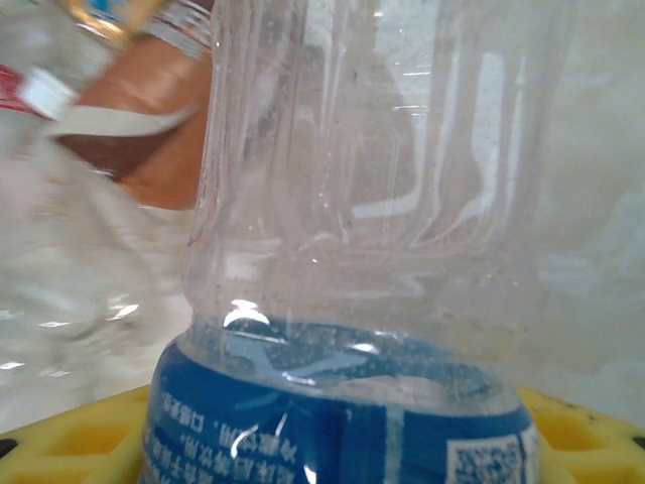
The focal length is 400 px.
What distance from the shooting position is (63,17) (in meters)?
0.263

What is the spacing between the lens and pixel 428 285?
0.528 feet

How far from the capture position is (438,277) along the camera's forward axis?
0.161 metres

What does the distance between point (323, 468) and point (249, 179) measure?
0.154m

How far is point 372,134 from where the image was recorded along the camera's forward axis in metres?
0.181

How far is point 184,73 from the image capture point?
146 millimetres

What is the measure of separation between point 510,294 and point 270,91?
13.9cm

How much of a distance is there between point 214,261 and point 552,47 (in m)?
0.175

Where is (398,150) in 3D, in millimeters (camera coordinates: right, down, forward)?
(34, -43, 177)

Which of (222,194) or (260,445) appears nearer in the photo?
(260,445)

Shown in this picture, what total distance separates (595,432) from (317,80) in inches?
6.76

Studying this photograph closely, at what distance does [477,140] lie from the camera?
0.170 meters

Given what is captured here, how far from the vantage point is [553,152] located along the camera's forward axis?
15.5 centimetres

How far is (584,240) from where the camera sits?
5.67 inches

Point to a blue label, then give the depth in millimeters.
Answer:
(338, 436), 51 millimeters

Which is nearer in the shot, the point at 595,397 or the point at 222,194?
the point at 595,397

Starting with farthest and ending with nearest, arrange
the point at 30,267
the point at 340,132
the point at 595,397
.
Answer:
the point at 340,132
the point at 30,267
the point at 595,397

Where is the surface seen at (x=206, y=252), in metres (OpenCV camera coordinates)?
(-0.055, 0.003, 0.186)
